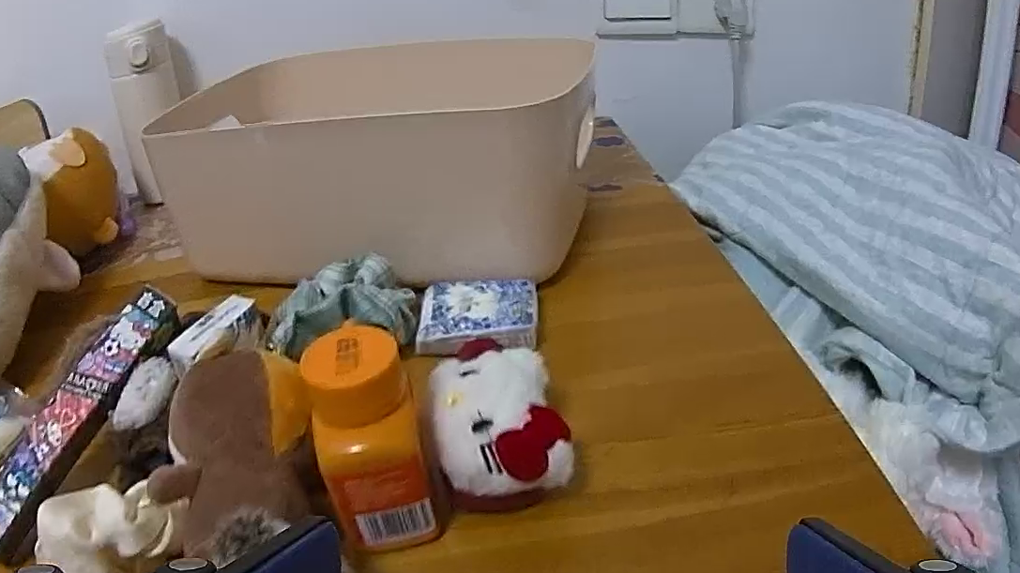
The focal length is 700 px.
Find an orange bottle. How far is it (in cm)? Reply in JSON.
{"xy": [371, 444], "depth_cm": 24.0}
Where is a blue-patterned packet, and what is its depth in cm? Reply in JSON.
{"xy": [478, 314], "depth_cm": 37.6}
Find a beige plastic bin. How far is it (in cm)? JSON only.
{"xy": [381, 182], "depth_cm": 37.3}
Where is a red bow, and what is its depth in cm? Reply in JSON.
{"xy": [535, 444], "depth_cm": 26.5}
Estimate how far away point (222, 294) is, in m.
0.448
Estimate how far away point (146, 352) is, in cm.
31.0
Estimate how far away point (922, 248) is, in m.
0.431
